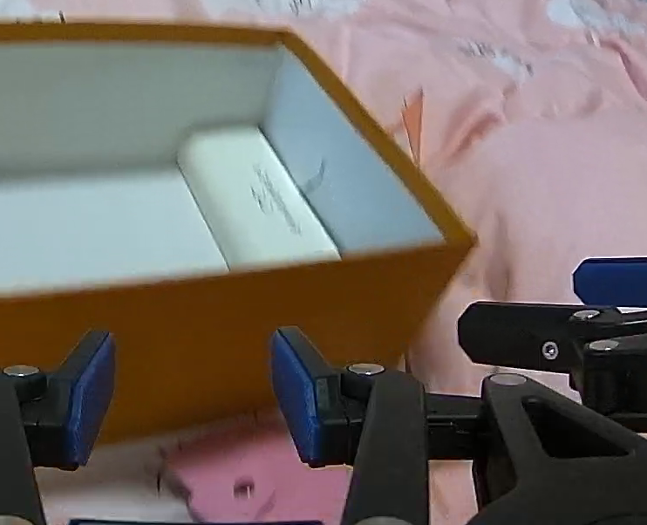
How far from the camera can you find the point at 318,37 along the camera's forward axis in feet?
1.813

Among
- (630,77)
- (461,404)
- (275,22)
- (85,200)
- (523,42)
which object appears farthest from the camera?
(523,42)

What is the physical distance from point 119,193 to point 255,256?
4.30 inches

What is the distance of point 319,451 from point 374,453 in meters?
0.026

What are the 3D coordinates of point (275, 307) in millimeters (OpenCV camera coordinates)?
(-20, 19, 274)

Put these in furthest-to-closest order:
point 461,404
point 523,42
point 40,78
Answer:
1. point 523,42
2. point 40,78
3. point 461,404

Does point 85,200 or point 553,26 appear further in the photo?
point 553,26

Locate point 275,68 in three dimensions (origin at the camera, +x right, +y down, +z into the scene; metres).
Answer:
(-0.032, -0.137, 0.448)

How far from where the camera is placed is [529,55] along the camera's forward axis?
25.83 inches

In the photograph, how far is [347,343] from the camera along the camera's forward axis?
0.329 metres

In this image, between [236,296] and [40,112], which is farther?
[40,112]

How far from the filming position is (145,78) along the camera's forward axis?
404mm

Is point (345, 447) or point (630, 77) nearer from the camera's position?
point (345, 447)

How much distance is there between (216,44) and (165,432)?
25.1 cm

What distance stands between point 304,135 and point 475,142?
125 mm

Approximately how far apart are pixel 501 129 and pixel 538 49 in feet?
1.116

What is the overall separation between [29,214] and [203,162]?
0.125 m

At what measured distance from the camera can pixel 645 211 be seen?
0.367m

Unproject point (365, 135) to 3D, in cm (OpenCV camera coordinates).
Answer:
(2.6, -7.4, 37.9)

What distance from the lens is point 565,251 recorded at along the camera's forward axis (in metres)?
0.362

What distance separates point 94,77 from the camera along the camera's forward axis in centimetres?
38.5

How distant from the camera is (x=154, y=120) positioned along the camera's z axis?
432mm

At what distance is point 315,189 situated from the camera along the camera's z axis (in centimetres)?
43.1
